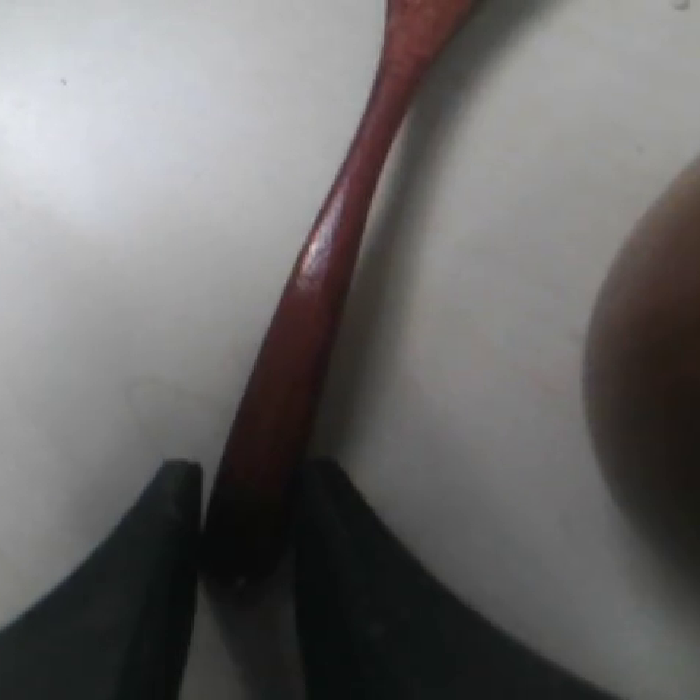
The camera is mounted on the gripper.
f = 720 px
(1) I need to line up with the reddish-brown wooden spoon located at 247,516. How far sideways?
Solution: 0.1cm left
